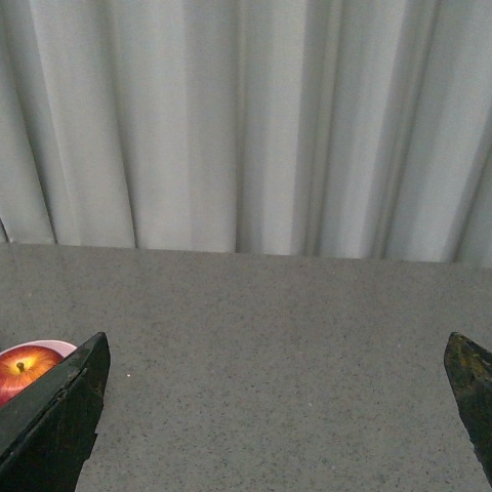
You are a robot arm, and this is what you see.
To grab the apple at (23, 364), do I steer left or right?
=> left
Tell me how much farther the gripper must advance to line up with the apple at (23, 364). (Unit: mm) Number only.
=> 200
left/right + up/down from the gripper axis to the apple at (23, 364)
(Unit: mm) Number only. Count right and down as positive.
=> (-209, 213)
